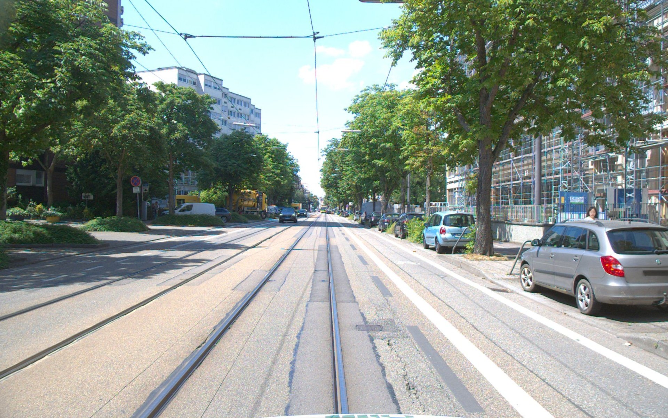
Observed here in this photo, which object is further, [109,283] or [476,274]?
[476,274]

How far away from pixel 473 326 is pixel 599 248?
3.06m

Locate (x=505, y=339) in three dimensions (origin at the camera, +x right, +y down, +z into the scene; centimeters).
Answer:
(208, 160, 706)

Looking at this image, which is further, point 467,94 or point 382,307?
point 467,94

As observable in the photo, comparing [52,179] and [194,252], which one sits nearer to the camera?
[194,252]

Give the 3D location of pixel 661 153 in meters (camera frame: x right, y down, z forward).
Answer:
(14.44, -2.23, 25.14)

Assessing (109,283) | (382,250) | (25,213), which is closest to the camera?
(109,283)

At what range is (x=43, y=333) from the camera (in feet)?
22.1

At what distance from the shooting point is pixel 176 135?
4181 cm

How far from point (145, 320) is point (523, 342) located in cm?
490

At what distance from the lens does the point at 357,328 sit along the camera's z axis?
7.40 m

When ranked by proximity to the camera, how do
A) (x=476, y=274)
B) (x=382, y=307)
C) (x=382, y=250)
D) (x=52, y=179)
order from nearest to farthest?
(x=382, y=307) < (x=476, y=274) < (x=382, y=250) < (x=52, y=179)

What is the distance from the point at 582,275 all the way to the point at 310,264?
307 inches

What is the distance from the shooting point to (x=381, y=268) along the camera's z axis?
50.0ft

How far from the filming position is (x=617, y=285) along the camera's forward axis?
878 cm

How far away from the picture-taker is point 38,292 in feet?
33.3

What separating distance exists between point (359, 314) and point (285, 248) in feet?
45.0

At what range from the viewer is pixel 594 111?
1498 centimetres

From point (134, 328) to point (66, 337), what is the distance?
789 millimetres

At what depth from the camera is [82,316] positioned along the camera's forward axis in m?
7.92

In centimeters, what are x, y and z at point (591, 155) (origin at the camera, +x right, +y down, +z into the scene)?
(1288, -241, 2866)

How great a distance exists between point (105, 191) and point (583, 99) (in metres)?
36.1

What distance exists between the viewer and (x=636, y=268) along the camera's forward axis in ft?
28.8
